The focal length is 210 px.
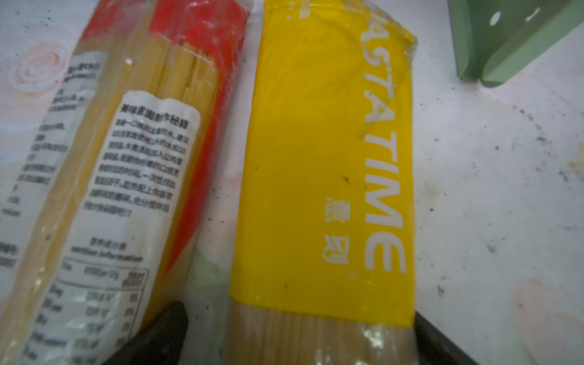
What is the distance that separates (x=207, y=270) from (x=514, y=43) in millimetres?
179

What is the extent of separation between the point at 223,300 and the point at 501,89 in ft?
0.647

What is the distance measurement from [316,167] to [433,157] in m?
0.080

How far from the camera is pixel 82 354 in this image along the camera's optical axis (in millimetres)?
62

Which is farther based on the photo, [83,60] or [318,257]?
[83,60]

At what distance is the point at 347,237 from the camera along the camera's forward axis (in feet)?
0.235

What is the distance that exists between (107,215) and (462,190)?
0.166 m

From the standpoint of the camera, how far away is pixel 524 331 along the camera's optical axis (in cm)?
9.9

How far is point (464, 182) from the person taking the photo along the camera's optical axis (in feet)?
0.386

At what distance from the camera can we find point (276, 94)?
96mm

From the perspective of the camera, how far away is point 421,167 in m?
0.120

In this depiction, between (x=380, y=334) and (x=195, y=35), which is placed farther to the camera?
(x=195, y=35)

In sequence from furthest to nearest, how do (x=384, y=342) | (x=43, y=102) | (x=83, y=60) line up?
(x=43, y=102)
(x=83, y=60)
(x=384, y=342)

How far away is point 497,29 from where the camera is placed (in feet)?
0.395

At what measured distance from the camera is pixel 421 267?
0.105m

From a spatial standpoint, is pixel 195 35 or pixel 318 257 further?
pixel 195 35

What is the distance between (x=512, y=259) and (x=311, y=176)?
0.115 metres

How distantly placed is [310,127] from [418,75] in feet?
0.304

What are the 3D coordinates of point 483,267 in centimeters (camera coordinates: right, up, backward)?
(9.7, -4.0, -10.6)

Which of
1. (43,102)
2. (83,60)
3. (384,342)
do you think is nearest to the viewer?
(384,342)

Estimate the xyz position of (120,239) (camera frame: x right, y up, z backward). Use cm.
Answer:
(-6.1, -1.9, -7.2)

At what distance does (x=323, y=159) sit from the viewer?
0.086m

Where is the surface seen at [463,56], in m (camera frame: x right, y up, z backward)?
(0.105, 0.072, -0.135)
